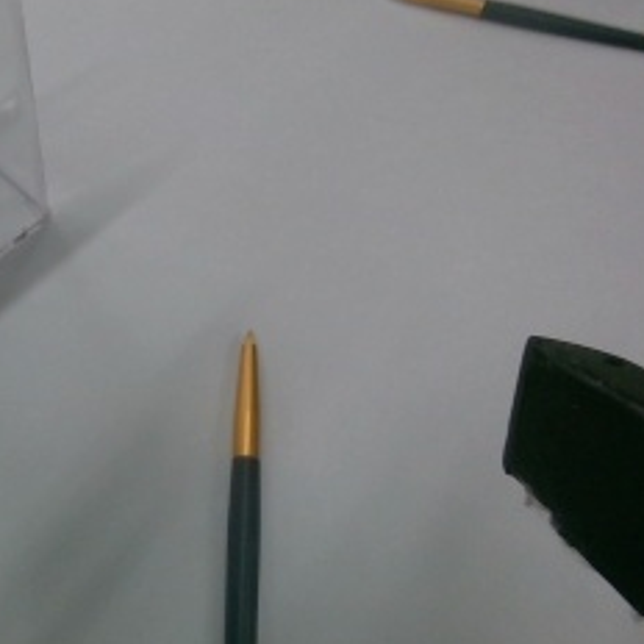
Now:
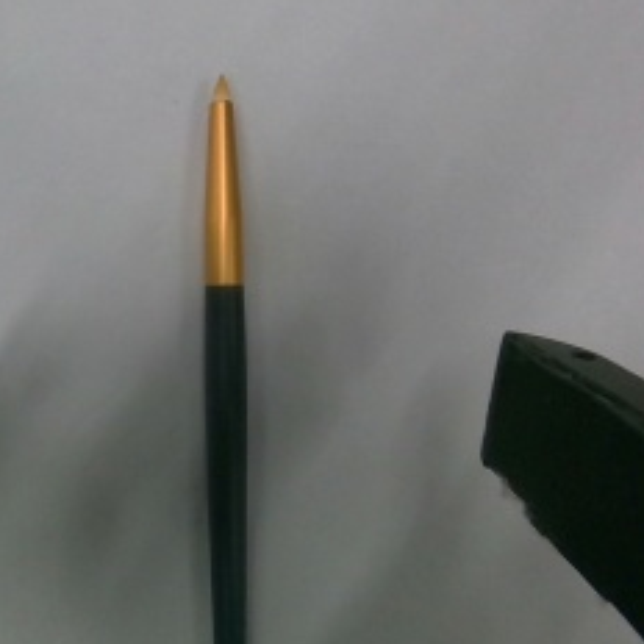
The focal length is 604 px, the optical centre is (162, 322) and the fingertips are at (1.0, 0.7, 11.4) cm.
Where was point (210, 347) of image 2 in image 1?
[234, 502]
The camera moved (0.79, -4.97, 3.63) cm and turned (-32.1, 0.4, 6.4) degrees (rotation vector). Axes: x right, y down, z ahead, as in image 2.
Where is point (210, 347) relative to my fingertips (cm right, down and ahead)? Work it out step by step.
Same point in image 1: (234, 502)
Lens distortion: small
With the camera's turn undone = (234, 502) rotated by (32.1, -0.4, -6.4) degrees = (230, 146)
Disparity in y = 146 - 347 = -201 px
Pixels from centre = 146 - 322 = -176 px
Depth = (focal length × move down - pixels from centre × move ahead) / disparity = (604 × (-4.97) - (-176) × 3.63) / (-201) = (-3001.88 - (-638.88)) / (-201) = -2363 / (-201) = 11.8 cm
Right of the camera = (x - centre x) × depth / focal length = (210 - 162) × 11.8 / 604 = 0.9 cm
Down from the camera = (y - centre y) × depth / focal length = (347 - 322) × 11.8 / 604 = 0.5 cm
Offset = (right, down, depth) - fingertips = (0.9, 0.5, 11.8) - (1.0, 0.7, 11.4) = (-0.1, -0.2, 0.4) cm
Would closing now pinch that exact spot? yes
